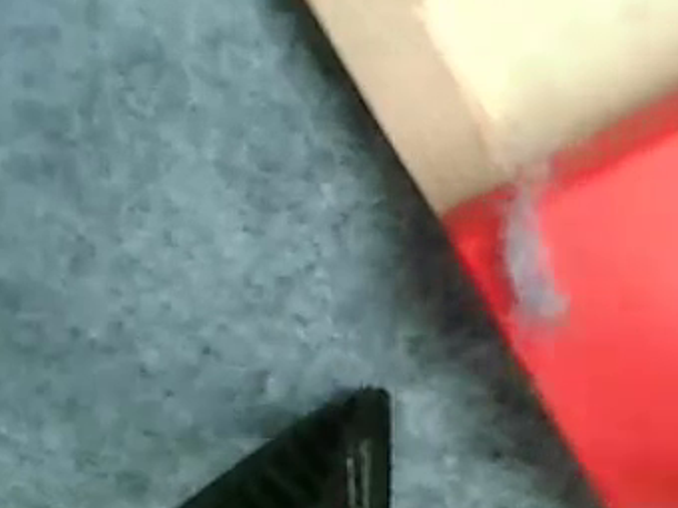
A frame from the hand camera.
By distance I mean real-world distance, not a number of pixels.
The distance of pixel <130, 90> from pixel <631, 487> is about 3 in.
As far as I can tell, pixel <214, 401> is 5 in from the camera.
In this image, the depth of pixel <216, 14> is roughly 4 in.
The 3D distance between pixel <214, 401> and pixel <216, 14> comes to 2 in.
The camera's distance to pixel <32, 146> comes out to 4 in.
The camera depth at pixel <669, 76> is 4 in.
